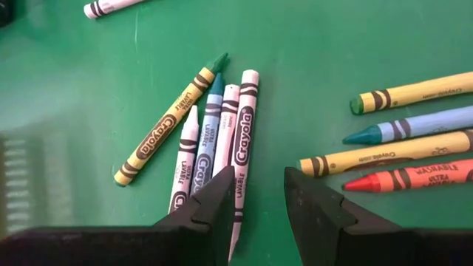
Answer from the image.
If a pointer landed on the yellow crayon at pixel (384,154) when it was meant for the white crayon at pixel (242,140), which direction would correct it, left or right? left
Turning the photo upside down by spinning it 180 degrees, on which side would the yellow crayon at pixel (384,154) appear, left or right? left
